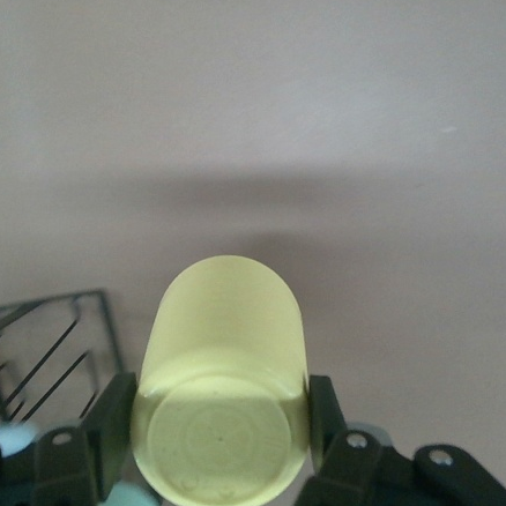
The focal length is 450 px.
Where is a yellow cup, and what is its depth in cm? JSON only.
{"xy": [220, 417], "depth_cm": 13.5}
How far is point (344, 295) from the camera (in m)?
0.381
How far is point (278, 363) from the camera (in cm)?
14.3
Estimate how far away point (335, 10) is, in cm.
34.2
